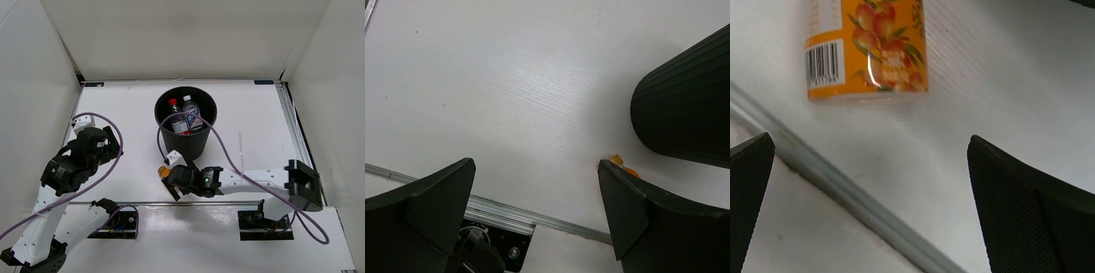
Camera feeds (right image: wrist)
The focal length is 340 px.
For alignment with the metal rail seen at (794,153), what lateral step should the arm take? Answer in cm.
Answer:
5.5 centimeters to the left, roughly.
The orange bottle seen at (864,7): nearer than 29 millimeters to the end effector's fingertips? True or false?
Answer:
False
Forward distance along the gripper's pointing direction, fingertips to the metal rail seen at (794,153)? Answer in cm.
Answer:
Roughly 3.7 centimeters ahead of the tips.
